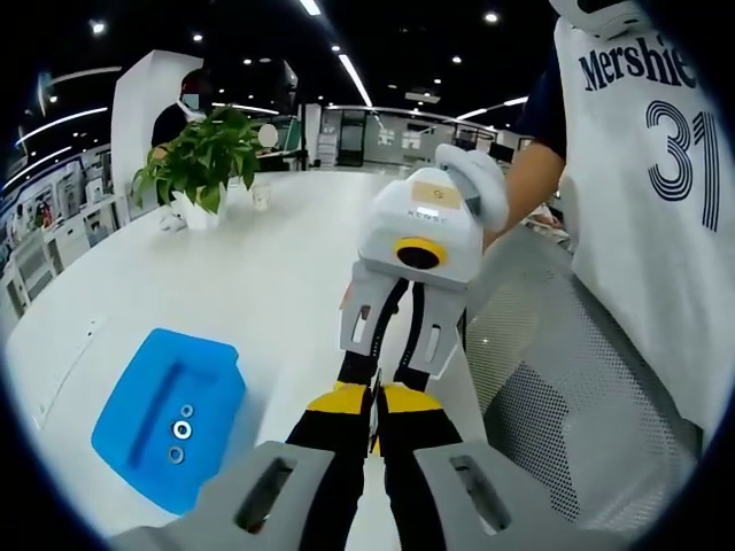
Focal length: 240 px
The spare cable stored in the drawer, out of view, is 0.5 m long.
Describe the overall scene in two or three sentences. A gripper reaches over a white table in a large indoor workspace with a dark ceiling and bright lights, meeting another white, black and yellow gripper held by a person in a white jersey. A blue tray holding a few small rings sits on the table, and a leafy potted plant stands further back. Another person is visible behind the plant.
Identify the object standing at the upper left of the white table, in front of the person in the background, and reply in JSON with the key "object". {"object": "potted plant"}
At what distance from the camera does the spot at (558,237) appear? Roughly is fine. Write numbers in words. One hundred sixty-two centimetres
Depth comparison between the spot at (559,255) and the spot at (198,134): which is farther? The spot at (198,134)
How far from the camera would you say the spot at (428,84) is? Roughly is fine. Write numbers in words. Three hundred seventy-five centimetres
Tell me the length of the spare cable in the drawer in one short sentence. The spare cable is 0.5 m long.
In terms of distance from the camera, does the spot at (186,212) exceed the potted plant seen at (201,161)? Yes
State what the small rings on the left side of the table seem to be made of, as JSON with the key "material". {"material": "metal"}
